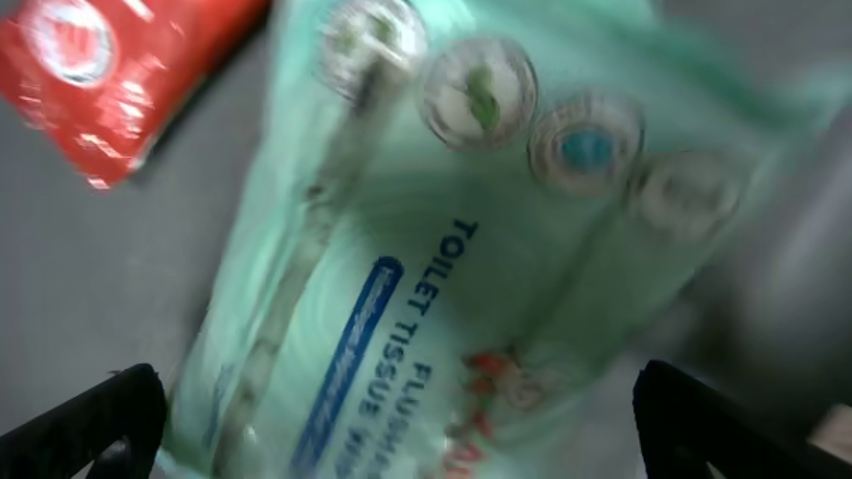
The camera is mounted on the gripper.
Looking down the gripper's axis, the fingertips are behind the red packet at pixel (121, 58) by 12 mm.
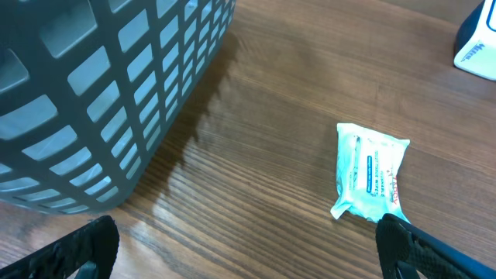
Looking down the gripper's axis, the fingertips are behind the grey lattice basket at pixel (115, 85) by 71 mm.
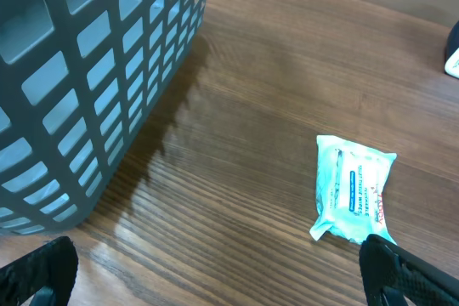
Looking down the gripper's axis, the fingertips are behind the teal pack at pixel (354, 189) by 146 mm.
